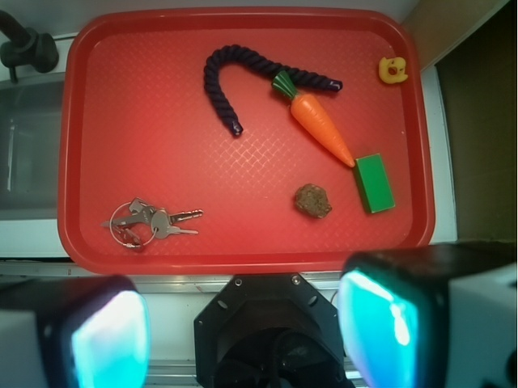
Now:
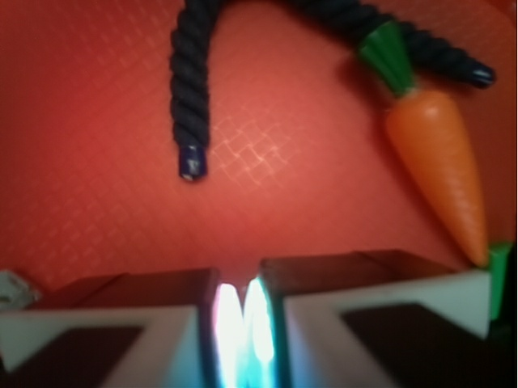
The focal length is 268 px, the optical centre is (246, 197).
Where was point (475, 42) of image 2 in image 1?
[338, 66]
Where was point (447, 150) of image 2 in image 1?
[315, 116]
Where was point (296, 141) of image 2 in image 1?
[259, 125]
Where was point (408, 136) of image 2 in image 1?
[300, 113]
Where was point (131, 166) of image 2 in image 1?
[193, 145]
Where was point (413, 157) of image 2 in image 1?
[304, 121]
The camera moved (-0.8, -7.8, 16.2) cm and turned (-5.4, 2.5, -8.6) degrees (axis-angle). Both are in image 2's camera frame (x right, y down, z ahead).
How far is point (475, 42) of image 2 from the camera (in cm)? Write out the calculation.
Same point in image 1: (338, 66)
Lens distortion: too large to triangulate
Depth by eye ≈ 12.7 cm
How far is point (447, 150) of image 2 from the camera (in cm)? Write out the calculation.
Same point in image 1: (315, 116)
Lens distortion: too large to triangulate
Depth by eye ≈ 10.1 cm
